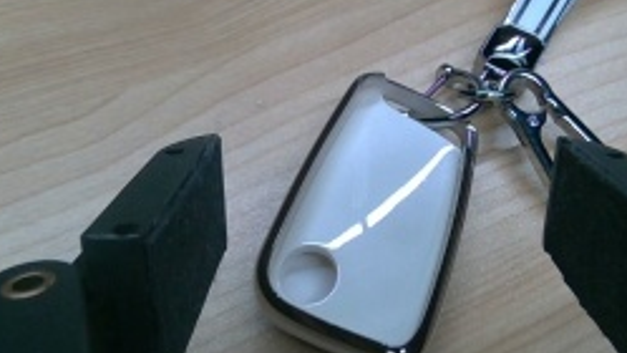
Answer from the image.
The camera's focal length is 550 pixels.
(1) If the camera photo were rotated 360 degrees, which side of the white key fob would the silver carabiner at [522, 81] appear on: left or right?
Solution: right
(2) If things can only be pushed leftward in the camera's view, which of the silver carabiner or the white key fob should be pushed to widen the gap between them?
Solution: the white key fob
